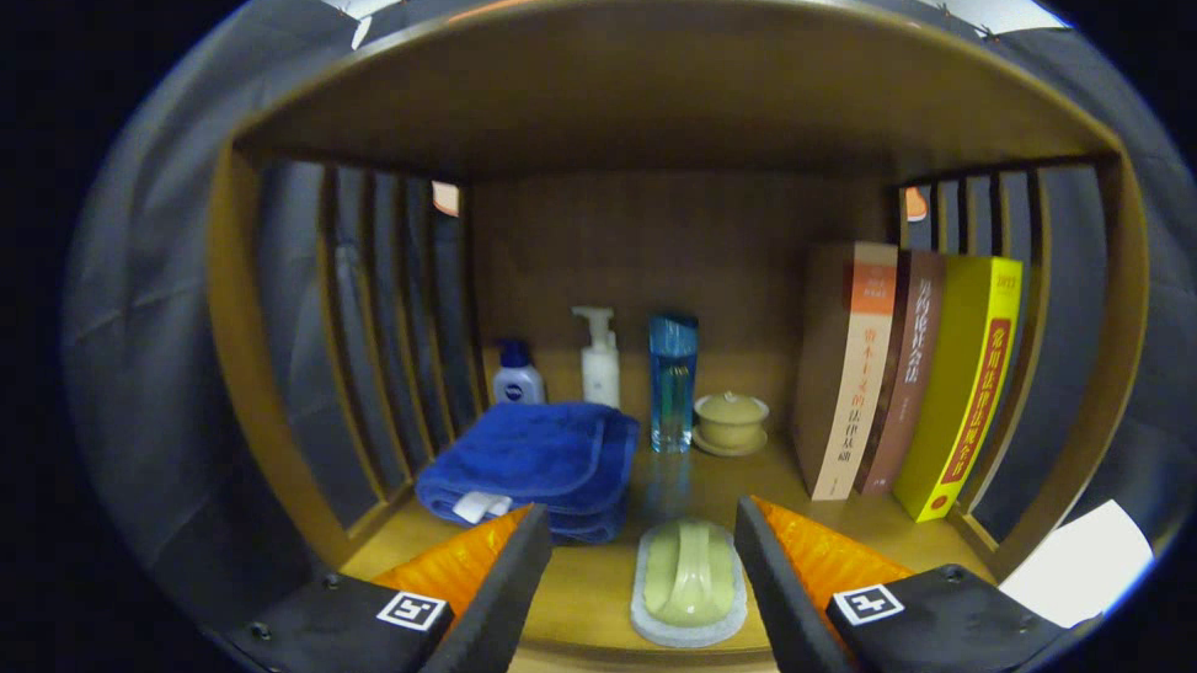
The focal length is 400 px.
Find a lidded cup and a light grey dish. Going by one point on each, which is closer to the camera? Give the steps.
Lidded cup: pixel (731, 422), depth ~ 42.4 cm
Light grey dish: pixel (690, 585), depth ~ 20.5 cm
Compare the depths: 20.5 < 42.4
Closer to the camera: light grey dish
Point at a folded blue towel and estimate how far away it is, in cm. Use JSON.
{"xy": [534, 465], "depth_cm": 32.1}
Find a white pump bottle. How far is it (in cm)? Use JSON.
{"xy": [599, 358], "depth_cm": 46.7}
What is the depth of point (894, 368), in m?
0.311
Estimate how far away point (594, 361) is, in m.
0.468
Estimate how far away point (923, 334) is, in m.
0.294
